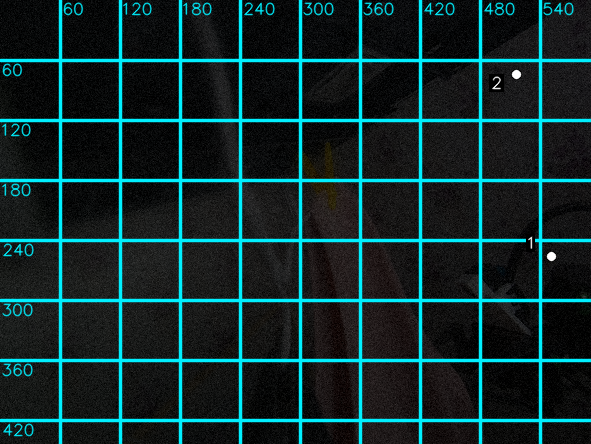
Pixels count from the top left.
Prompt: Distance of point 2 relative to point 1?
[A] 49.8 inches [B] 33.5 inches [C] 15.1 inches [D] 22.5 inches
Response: C

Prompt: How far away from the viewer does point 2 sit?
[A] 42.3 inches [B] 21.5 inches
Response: B

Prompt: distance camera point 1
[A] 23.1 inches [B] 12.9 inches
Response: A

